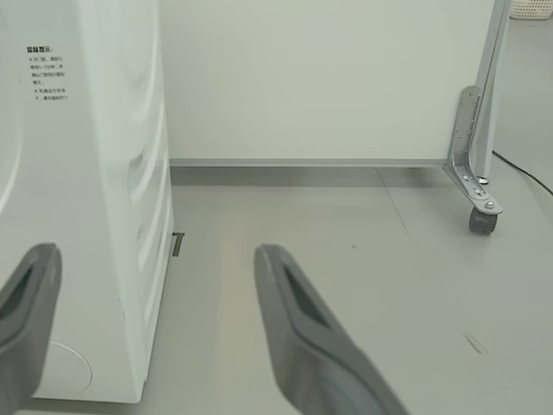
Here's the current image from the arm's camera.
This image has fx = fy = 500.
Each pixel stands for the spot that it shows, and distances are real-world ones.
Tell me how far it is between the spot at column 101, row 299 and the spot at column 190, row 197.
23.4 in
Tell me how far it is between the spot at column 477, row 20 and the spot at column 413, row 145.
9.7 in
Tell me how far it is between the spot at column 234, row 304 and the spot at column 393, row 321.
9.1 in
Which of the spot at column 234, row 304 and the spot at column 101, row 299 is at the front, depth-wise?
Closer: the spot at column 101, row 299
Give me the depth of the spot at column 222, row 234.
37.9 in from the camera.
